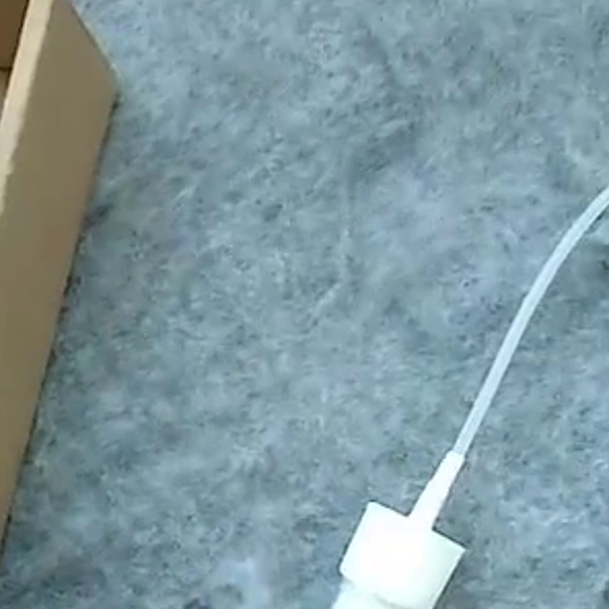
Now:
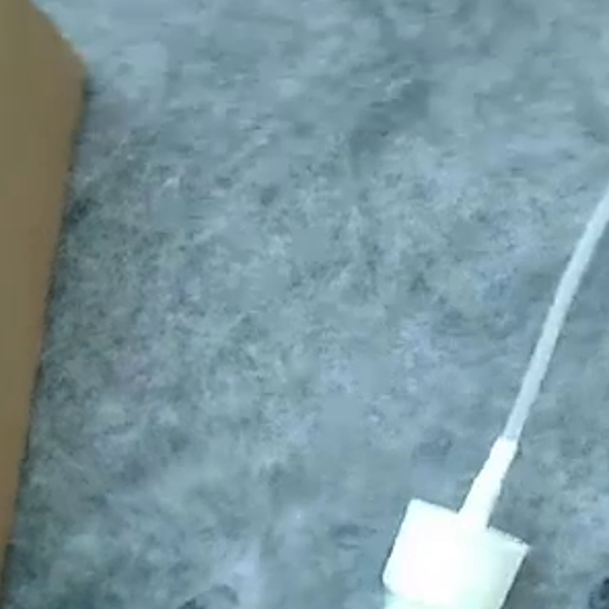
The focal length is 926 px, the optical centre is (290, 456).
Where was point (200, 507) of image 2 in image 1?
[184, 494]
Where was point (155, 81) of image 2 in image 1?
[178, 100]
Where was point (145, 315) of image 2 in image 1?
[148, 319]
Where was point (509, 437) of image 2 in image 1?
[458, 450]
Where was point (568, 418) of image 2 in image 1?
[512, 435]
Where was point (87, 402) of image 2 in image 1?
[91, 389]
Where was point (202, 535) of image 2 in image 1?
[184, 521]
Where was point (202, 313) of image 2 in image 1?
[201, 318]
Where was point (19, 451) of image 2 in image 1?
[26, 426]
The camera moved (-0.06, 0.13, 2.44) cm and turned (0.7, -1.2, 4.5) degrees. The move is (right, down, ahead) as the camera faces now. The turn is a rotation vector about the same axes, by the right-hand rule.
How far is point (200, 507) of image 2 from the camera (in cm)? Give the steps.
In image 1: (184, 494)
Lens distortion: small
With the camera's turn undone = (184, 494) rotated by (-0.7, 1.2, -4.5) degrees = (207, 513)
Shift in x = 207 - 200 = 7 px, too small to triangulate
Depth ≈ 19.8 cm
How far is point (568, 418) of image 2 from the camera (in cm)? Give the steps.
In image 1: (512, 435)
Lens distortion: small
With the camera's turn undone = (512, 435) rotated by (-0.7, 1.2, -4.5) degrees = (531, 428)
Shift in x = 531 - 568 = -37 px
Pixels from centre = 531 - 290 = 241 px
Depth = (focal length · move right - pixels from centre · move ahead) / shift = (926 · (-0.06) - 241 · 2.44) / (-37) = (-55.56 - 588.04) / (-37) = -643.6 / (-37) = 17.4 cm
